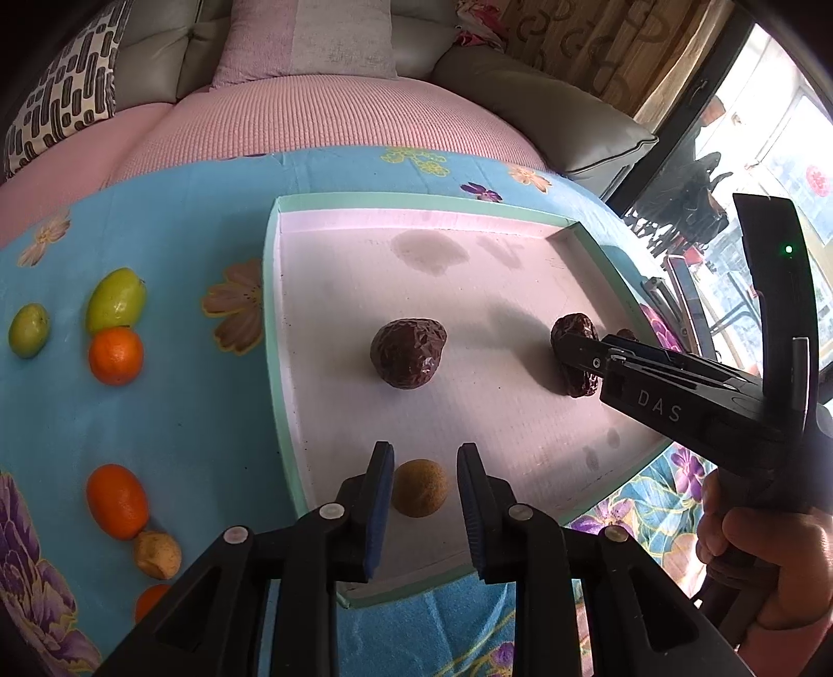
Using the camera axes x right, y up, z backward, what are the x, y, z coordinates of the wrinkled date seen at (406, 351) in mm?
(-7, 7, -146)
